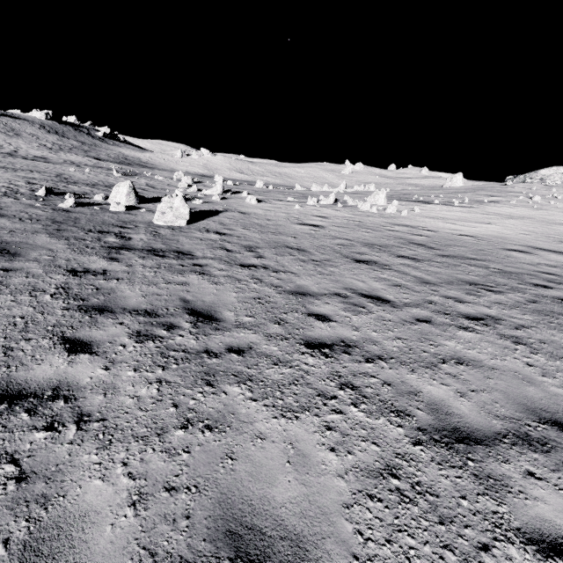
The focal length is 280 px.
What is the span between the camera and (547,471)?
9.96 ft

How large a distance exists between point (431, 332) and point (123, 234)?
10100mm

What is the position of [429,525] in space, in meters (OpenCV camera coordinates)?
(1.28, 2.11, 2.43)

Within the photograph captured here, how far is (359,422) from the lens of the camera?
11.1ft

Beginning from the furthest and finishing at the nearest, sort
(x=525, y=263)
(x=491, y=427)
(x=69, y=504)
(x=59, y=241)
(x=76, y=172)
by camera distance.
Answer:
1. (x=76, y=172)
2. (x=525, y=263)
3. (x=59, y=241)
4. (x=491, y=427)
5. (x=69, y=504)

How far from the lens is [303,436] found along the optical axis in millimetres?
3115

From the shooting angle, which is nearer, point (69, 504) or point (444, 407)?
point (69, 504)

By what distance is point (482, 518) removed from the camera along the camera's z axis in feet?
8.29

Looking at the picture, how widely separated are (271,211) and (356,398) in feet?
53.5

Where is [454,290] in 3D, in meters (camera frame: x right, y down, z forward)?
(4.91, 0.26, 8.00)

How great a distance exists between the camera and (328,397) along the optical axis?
371 centimetres

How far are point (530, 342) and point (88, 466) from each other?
7446 mm

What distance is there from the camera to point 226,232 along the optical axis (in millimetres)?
11961

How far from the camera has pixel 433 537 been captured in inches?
92.4

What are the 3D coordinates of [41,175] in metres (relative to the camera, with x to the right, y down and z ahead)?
(-20.34, -9.00, 23.89)

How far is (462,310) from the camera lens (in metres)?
6.82

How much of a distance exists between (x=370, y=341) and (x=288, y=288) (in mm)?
2554

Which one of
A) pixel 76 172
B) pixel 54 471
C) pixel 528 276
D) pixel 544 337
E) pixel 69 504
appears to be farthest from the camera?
pixel 76 172

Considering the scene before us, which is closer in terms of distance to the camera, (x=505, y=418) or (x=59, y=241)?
(x=505, y=418)

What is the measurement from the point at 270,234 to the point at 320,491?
10645 millimetres

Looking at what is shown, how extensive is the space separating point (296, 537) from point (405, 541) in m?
0.89

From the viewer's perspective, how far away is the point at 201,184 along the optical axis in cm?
3500

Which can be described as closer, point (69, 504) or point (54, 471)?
point (69, 504)
